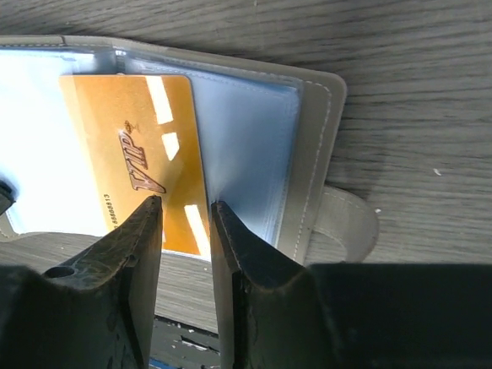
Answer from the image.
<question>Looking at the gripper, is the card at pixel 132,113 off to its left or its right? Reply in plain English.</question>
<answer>Compared with the jaws, the card at pixel 132,113 is off to the left.</answer>
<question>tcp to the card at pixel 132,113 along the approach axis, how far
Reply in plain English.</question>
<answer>Moving straight along its axis, the tool tip reaches the level of the card at pixel 132,113 after 1.8 cm.</answer>
